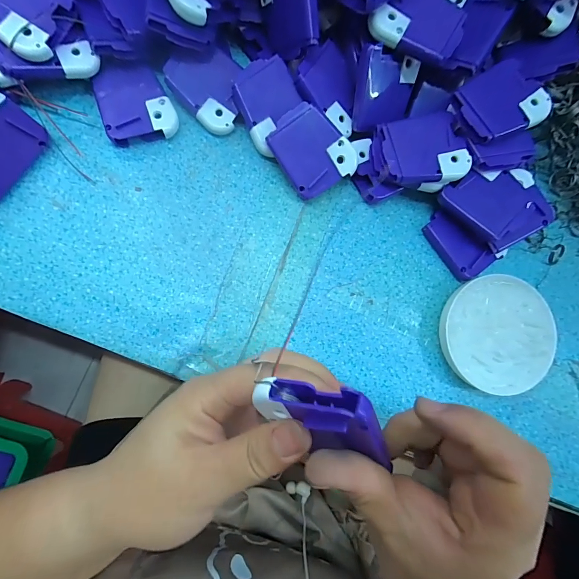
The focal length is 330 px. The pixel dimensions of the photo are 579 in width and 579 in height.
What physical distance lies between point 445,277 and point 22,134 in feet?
1.092

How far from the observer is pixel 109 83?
0.247 metres

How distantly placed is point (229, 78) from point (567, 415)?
1.262ft

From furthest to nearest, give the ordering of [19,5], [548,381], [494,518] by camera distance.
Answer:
[548,381]
[19,5]
[494,518]

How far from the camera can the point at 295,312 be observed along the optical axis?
0.851ft

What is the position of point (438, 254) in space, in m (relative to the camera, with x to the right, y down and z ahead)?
(0.124, -0.029, 0.277)

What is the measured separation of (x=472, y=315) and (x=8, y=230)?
0.352 m

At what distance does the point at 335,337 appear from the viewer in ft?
0.858

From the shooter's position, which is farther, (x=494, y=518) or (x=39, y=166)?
(x=39, y=166)

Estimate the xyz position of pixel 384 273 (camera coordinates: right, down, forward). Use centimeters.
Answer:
(7.8, -1.3, 27.1)

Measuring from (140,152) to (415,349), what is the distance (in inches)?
10.46

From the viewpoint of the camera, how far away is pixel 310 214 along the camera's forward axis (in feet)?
0.881

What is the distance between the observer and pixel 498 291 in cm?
26.2

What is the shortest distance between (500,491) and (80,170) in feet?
1.014

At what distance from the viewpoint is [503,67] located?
243 mm

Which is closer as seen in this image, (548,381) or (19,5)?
(19,5)

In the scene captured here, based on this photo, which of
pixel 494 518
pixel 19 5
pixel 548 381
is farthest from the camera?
pixel 548 381

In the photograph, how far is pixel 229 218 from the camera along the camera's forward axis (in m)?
0.261

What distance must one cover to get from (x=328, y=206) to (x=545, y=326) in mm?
196

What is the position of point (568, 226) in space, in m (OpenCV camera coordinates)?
(0.247, -0.055, 0.295)

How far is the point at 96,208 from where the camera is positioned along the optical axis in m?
0.248

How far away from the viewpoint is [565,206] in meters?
0.293

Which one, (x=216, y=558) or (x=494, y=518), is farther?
(x=216, y=558)
